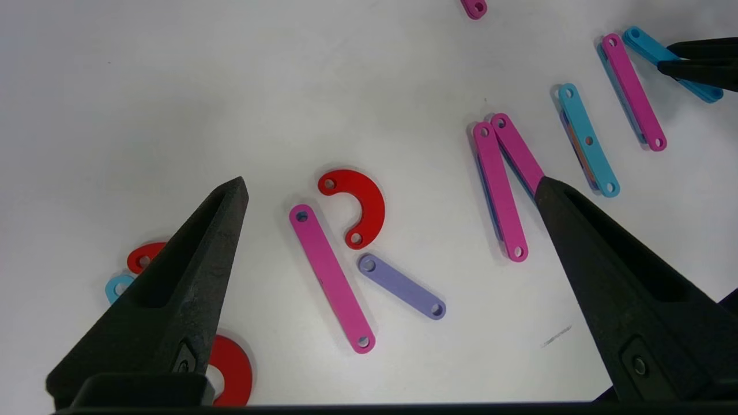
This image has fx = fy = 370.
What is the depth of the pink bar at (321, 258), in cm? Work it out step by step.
Physical size ≈ 13.1 cm
Edge pixels: (296, 205), (367, 352)
Size in pixels = √((367 − 296)² + (352 − 205)²) = 163 px
Distance = focal length × physical size / size in pixels = 370 × 13.1 / 163 = 29.7 cm
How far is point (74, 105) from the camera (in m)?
0.276
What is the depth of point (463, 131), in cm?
34.2
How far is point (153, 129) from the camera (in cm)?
28.7
